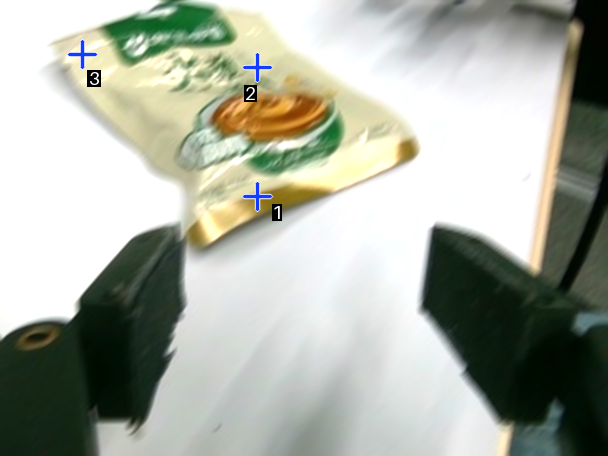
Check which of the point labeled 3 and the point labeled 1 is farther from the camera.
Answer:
the point labeled 3
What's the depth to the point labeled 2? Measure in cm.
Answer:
25.1 centimeters
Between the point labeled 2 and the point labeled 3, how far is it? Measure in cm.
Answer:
10.0 centimeters
